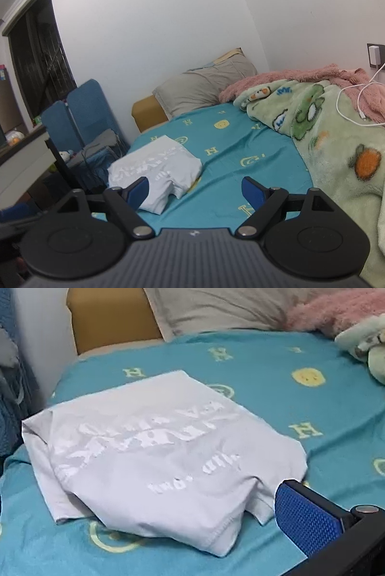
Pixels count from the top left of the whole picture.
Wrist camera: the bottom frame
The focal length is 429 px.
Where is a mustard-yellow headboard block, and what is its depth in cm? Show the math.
Position in the image: (109, 309)
Opposite edges: (70, 319), (149, 303)
Size in the image = sqrt((149 - 70)**2 + (319 - 303)**2) = 81 px
True size ~ 24.5 cm
Distance from the camera = focal length * true size / size in the image = 429 * 24.5 / 81 = 129.8 cm
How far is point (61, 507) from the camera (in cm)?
52.0
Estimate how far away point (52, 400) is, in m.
0.922
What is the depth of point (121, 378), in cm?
95.2
